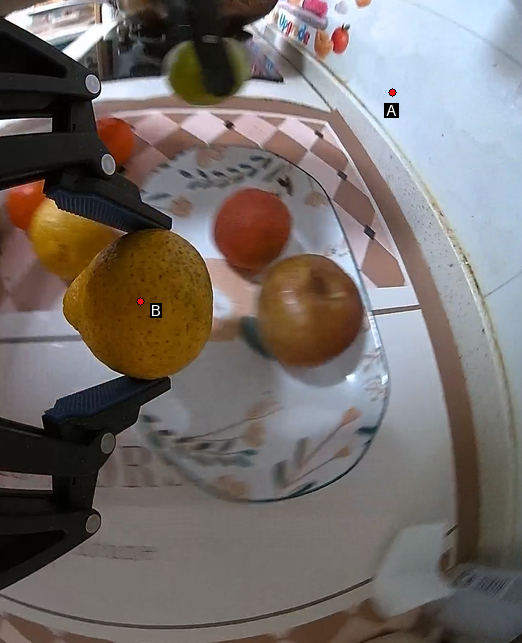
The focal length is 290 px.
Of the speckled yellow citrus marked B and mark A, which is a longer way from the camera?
Mark A

